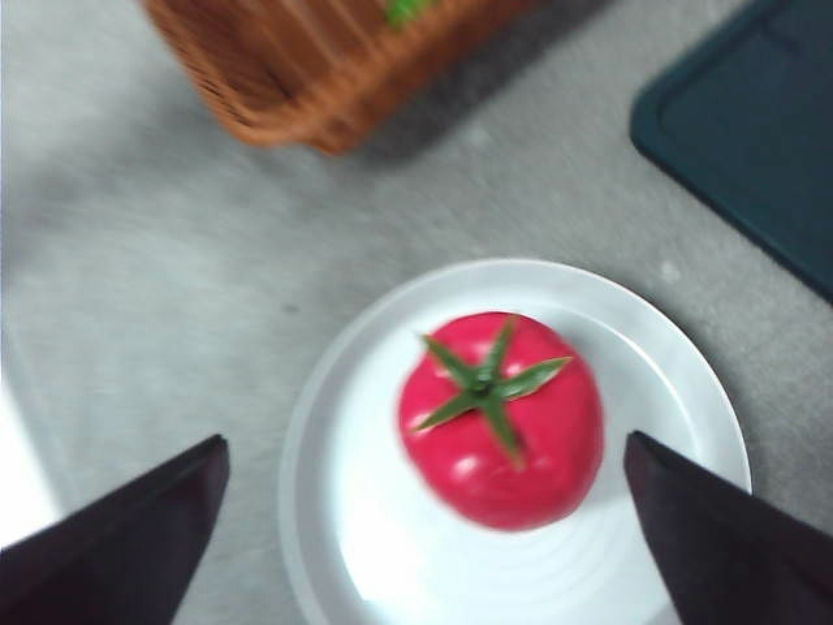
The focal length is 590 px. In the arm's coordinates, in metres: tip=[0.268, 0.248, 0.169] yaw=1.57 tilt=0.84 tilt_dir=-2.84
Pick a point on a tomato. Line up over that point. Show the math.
Tomato: pixel (501, 435)
Spot straight below the gripper: (501, 496)
Gap right in the picture ≈ 0.003 m
Gap up in the picture ≈ 0.018 m
Picture right, in the arm's axes = (cos(yaw), sin(yaw)) = (cos(1.57), sin(1.57)) = (0.001, 1.000)
Picture up, in the arm's axes = (-sin(yaw), cos(yaw)) = (-1.000, 0.001)
Move = gap right · picture right + gap up · picture up = 0.003 · (0.001, 1.000) + 0.018 · (-1.000, 0.001) = (-0.018, 0.003) m
New position = tip + move = (0.268, 0.248) + (-0.018, 0.003) = (0.250, 0.251) m
Length of the move = √((-0.018)² + 0.003²) = 0.018 m
Lined up before moving (within 0.02 m)? 0.018 < 0.02, so yes
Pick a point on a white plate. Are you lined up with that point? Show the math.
White plate: pixel (378, 552)
Spot straight below the gripper: (501, 496)
Gap right in the picture ≈ -0.065 m
Gap up in the picture ≈ -0.015 m
Picture right, in the arm's axes = (cos(yaw), sin(yaw)) = (cos(1.57), sin(1.57)) = (0.001, 1.000)
Picture up, in the arm's axes = (-sin(yaw), cos(yaw)) = (-1.000, 0.001)
Move = gap right · picture right + gap up · picture up = -0.065 · (0.001, 1.000) + (-0.015) · (-1.000, 0.001) = (0.015, -0.065) m
New position = tip + move = (0.268, 0.248) + (0.015, -0.065) = (0.283, 0.183) m
Length of the move = √(0.015² + (-0.065)²) = 0.067 m
Lined up (within 0.02 m)? 0.067 ≥ 0.02, so no
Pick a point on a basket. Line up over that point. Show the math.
Basket: pixel (310, 72)
Spot straight below the gripper: (501, 496)
Gap right in the picture ≈ -0.114 m
Gap up in the picture ≈ 0.256 m
Picture right, in the arm's axes = (cos(yaw), sin(yaw)) = (cos(1.57), sin(1.57)) = (0.001, 1.000)
Picture up, in the arm's axes = (-sin(yaw), cos(yaw)) = (-1.000, 0.001)
Move = gap right · picture right + gap up · picture up = -0.114 · (0.001, 1.000) + 0.256 · (-1.000, 0.001) = (-0.256, -0.114) m
New position = tip + move = (0.268, 0.248) + (-0.256, -0.114) = (0.012, 0.134) m
Length of the move = √((-0.256)² + (-0.114)²) = 0.280 m
Lined up before moving (within 0.02 m)? 0.280 ≥ 0.02, so no
